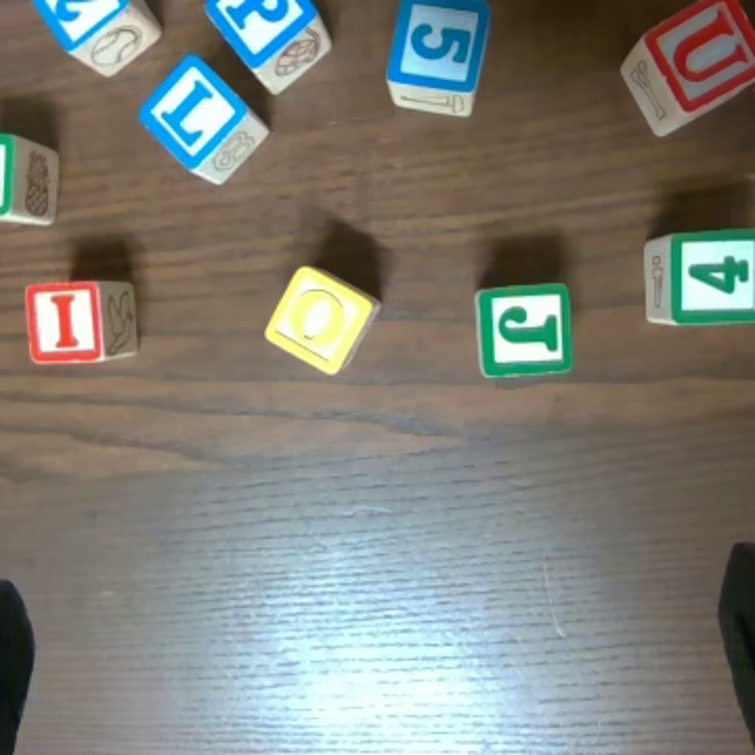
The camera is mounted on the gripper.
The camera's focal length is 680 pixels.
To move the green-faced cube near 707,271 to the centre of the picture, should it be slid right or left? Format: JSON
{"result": "left"}
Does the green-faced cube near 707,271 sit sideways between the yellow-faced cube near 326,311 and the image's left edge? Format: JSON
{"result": "no"}
